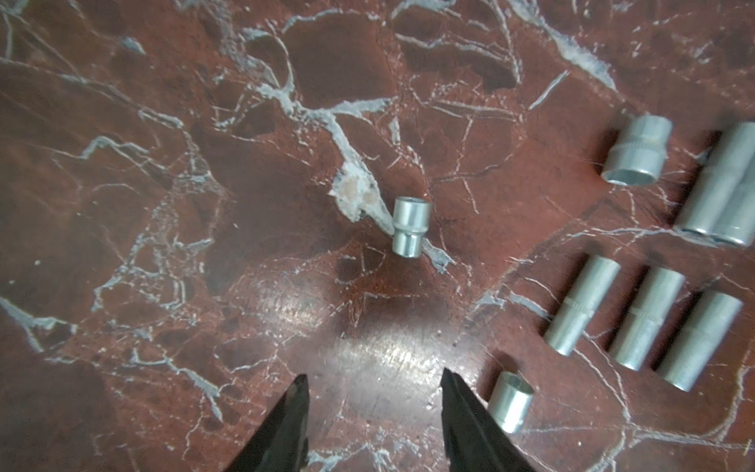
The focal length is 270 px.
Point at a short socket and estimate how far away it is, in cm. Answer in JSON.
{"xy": [410, 227], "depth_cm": 11.2}
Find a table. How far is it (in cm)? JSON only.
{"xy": [204, 164], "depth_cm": 11.9}
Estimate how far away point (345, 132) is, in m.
0.118
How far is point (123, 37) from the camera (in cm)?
11.2
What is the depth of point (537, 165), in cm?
12.1
